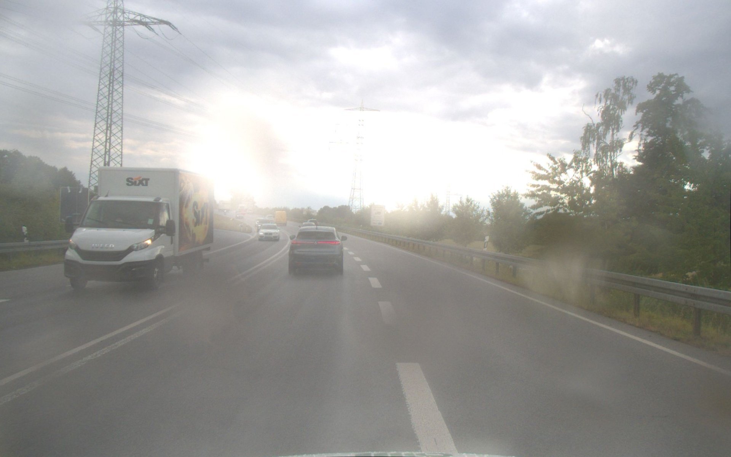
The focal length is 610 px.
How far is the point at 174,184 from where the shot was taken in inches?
685

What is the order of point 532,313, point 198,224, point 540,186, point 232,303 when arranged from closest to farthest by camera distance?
1. point 532,313
2. point 232,303
3. point 198,224
4. point 540,186

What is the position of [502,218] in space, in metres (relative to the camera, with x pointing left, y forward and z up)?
(-8.19, 38.50, 0.39)

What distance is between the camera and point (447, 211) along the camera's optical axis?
59299mm

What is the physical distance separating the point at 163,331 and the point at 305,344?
2247 millimetres

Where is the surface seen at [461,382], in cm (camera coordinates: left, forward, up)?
(-90, 617, -150)

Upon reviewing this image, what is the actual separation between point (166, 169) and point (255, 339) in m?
10.4

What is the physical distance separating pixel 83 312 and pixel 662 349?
30.6ft

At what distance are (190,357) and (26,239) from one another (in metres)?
18.5

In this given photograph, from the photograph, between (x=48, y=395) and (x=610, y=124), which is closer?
(x=48, y=395)

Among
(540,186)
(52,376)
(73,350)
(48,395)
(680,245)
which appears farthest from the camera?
(540,186)

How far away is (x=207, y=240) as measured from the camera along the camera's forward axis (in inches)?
766

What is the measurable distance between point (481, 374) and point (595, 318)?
5014mm

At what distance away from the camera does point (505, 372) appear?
6709 mm

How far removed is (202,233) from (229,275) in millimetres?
1493

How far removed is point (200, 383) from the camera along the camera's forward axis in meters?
6.09

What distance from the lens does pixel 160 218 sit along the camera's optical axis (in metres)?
17.0

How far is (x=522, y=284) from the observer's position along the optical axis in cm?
1697

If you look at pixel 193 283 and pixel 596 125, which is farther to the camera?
pixel 596 125

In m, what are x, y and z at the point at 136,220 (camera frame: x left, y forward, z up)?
(6.15, 16.09, 0.10)

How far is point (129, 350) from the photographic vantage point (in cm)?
755

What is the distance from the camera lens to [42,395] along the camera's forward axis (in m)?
5.62
